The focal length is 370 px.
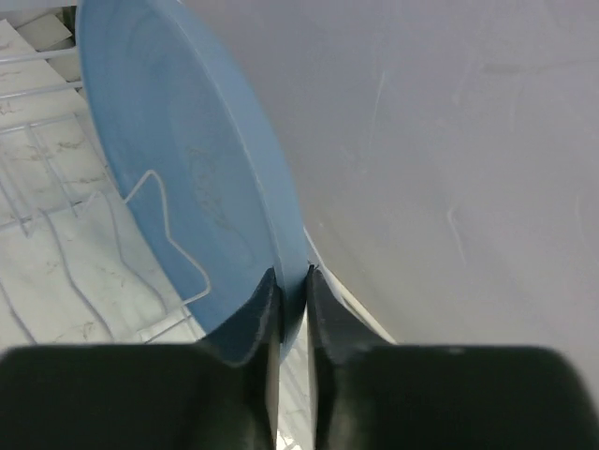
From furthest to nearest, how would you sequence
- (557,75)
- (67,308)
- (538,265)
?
(67,308) > (538,265) > (557,75)

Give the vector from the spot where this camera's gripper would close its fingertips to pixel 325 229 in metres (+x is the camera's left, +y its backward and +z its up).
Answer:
(-0.027, -0.183, 0.018)

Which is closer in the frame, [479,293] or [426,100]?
[426,100]

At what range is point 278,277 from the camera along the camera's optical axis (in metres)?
0.127

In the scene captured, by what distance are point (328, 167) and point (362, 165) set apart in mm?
32

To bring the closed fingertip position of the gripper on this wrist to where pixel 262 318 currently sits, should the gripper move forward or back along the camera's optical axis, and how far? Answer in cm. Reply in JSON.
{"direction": "back", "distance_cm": 5.5}

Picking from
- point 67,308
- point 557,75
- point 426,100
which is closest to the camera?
point 557,75

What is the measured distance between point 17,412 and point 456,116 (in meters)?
0.195

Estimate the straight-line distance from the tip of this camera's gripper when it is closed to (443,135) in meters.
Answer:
0.114

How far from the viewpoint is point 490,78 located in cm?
15.8

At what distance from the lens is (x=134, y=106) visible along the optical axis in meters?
0.204

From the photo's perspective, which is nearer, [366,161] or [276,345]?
[276,345]

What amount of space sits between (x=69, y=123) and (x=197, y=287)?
0.518 feet

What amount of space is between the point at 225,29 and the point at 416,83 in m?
0.133

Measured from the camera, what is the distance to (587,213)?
0.565 ft

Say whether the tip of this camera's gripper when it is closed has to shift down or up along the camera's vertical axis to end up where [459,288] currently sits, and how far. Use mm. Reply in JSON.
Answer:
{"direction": "down", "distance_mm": 26}

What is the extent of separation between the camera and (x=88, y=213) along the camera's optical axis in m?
0.264

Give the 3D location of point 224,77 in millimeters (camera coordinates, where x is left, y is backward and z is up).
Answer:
(24, -117, 48)

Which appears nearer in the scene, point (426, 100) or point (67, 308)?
point (426, 100)

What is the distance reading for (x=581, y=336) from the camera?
0.748 ft

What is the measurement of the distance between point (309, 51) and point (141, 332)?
223 millimetres

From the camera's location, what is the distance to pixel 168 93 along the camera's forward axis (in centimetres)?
17.7

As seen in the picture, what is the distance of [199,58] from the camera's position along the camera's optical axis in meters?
0.115

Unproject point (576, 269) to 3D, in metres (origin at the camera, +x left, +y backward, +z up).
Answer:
(-0.152, -0.197, -0.024)

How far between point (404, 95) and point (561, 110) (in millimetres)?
71

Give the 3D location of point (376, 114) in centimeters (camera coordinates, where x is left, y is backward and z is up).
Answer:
(-4.6, -21.2, 6.4)

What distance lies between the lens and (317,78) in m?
0.221
